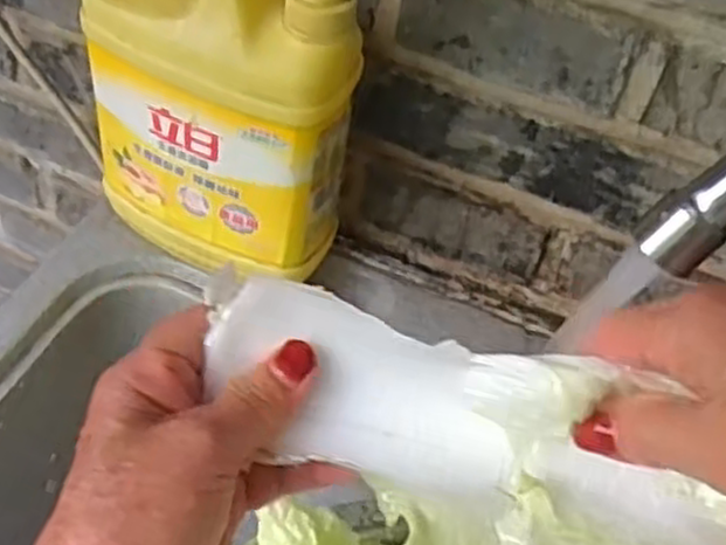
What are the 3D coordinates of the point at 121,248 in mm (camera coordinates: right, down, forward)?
(-156, -15, 558)

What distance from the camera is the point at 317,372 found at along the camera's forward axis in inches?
12.48

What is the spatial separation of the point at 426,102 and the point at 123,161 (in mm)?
178

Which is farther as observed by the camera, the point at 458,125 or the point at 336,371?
the point at 458,125

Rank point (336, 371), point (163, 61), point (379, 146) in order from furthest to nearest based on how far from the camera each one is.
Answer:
1. point (379, 146)
2. point (163, 61)
3. point (336, 371)

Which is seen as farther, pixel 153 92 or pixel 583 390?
pixel 153 92

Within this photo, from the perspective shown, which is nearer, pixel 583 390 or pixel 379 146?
pixel 583 390

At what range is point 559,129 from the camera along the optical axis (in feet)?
1.502

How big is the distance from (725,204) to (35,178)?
1.862 ft

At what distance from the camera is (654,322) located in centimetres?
27.7

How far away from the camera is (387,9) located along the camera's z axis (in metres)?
0.454

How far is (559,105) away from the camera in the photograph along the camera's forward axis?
44.8 centimetres

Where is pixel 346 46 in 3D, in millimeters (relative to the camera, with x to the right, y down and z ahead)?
(-8, -107, 415)

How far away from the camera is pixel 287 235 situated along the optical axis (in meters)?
0.489

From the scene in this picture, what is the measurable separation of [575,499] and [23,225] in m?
0.572

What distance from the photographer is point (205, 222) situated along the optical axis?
1.637 ft

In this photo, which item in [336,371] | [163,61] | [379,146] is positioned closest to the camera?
[336,371]

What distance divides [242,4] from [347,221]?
0.636 ft

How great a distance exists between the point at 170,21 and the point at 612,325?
256 mm

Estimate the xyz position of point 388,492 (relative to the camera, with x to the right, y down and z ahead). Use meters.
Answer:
(0.009, 0.079, 0.320)

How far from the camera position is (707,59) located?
1.344 ft

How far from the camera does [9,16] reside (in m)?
0.570

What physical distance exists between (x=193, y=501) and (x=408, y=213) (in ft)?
0.982
